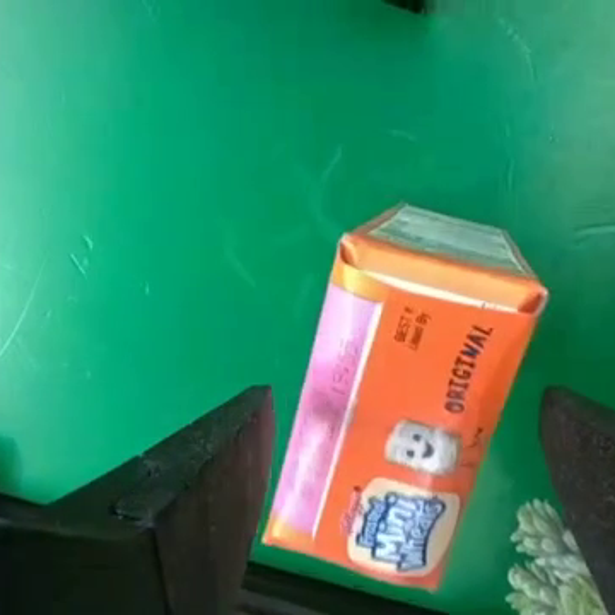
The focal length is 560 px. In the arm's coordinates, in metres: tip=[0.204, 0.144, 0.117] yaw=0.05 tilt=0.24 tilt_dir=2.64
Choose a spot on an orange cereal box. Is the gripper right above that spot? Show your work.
Orange cereal box: at (415, 419)
Going straight down, the gripper lands at: (409, 408)
Offset right in the image ≈ 0.001 m
Offset up in the image ≈ -0.002 m
Image right, in the arm's axes = (cos(yaw), sin(yaw)) = (cos(0.05), sin(0.05)) = (0.999, 0.050)
Image up, in the arm's axes = (-sin(yaw), cos(yaw)) = (-0.050, 0.999)
Move = offset right * image right + offset up * image up = 0.001 * (0.999, 0.050) + (-0.002) * (-0.050, 0.999) = (0.001, -0.002) m
Target = tip + move = (0.204, 0.144) + (0.001, -0.002) = (0.205, 0.142) m
Distance to move = sqrt(0.001^2 + (-0.002)^2) = 0.002 m
Lined up (within 0.02 m)? 0.002 < 0.02, so yes
